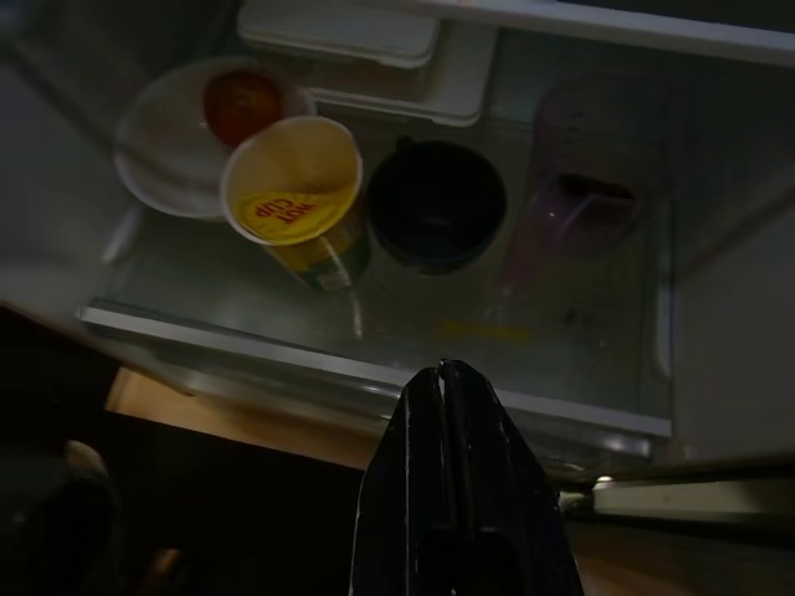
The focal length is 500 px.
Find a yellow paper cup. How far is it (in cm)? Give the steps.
Position in the image: (299, 205)
Opposite edges: (223, 210), (356, 200)
Apparent size = sqrt((356 - 223)**2 + (210 - 200)**2) = 133 px
Physical size ~ 8.0 cm
Distance from the camera = focal length * physical size / apparent size = 500 * 8.0 / 133 = 30.1 cm
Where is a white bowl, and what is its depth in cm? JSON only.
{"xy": [168, 155], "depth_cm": 38.1}
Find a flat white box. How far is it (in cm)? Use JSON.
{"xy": [373, 51], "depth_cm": 35.5}
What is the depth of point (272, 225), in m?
0.303
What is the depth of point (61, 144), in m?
0.339
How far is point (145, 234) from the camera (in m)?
0.403
